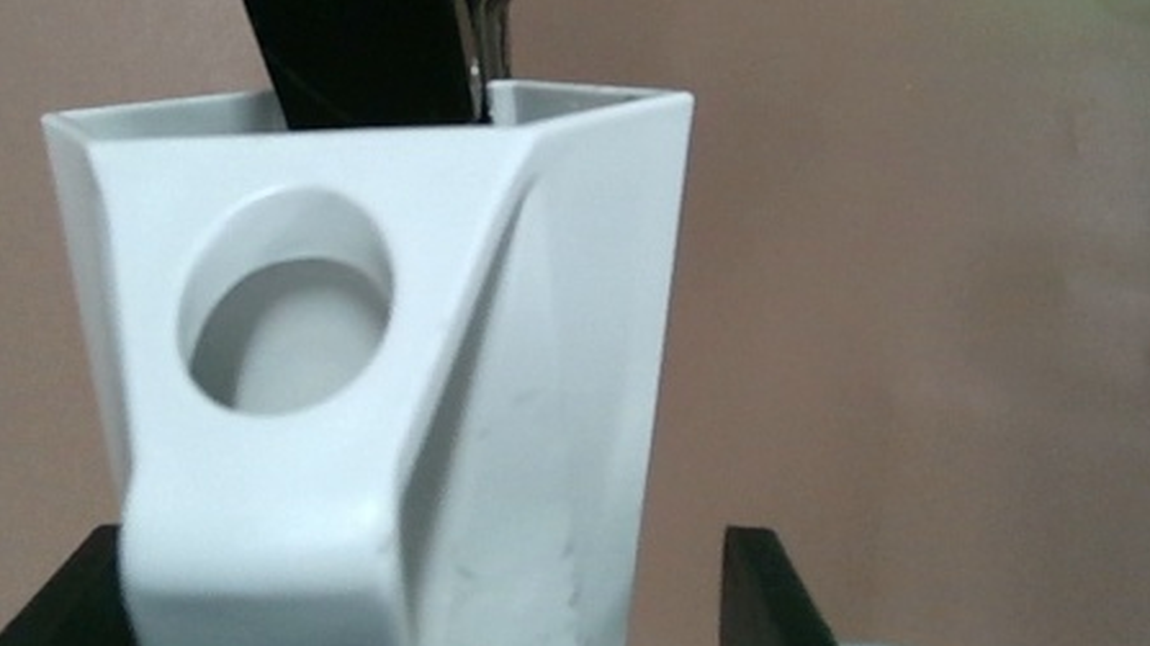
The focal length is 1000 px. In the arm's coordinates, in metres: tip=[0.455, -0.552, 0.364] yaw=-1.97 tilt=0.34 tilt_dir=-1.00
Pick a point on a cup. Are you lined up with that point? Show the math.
Cup: pixel (389, 461)
Spot straight below the gripper: (436, 588)
Gap right in the picture: about -0.014 m
Gap up in the picture: about 0.025 m
Picture right, in the arm's axes = (cos(yaw), sin(yaw)) = (cos(-1.97), sin(-1.97)) = (-0.389, -0.921)
Picture up, in the arm's axes = (-sin(yaw), cos(yaw)) = (0.921, -0.389)
Move = gap right * picture right + gap up * picture up = -0.014 * (-0.389, -0.921) + 0.025 * (0.921, -0.389) = (0.028, 0.003) m
New position = tip + move = (0.455, -0.552) + (0.028, 0.003) = (0.483, -0.549) m
Length of the move = sqrt(0.028^2 + 0.003^2) = 0.028 m
Lined up (within 0.02 m)? 0.028 >= 0.02, so no
